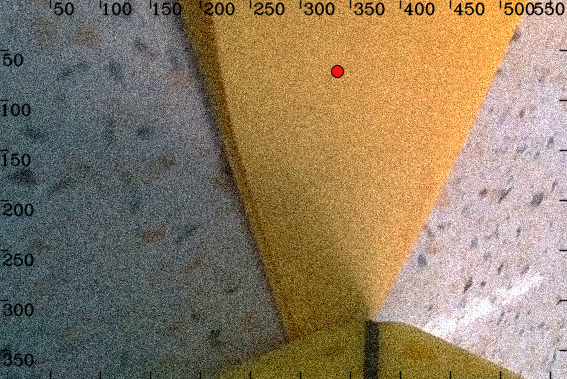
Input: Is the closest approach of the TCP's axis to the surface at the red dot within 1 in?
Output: Nope.
